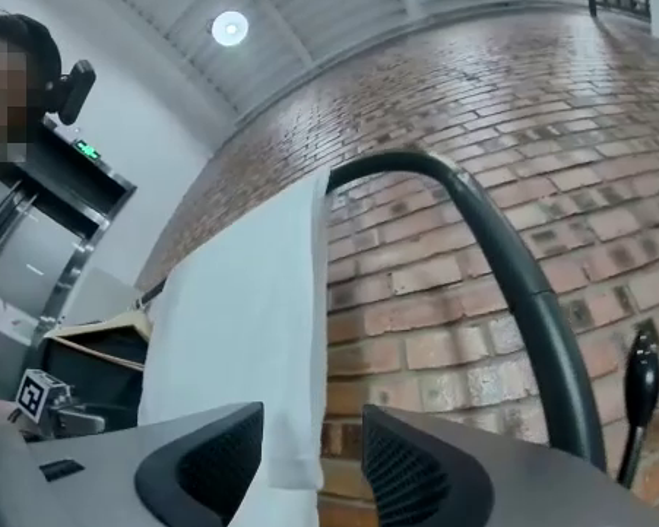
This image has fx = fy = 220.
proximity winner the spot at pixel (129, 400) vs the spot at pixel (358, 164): The spot at pixel (358, 164)
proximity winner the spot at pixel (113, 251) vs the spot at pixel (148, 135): The spot at pixel (113, 251)
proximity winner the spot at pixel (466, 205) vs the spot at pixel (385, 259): The spot at pixel (466, 205)
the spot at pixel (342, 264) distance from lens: 46.9 centimetres
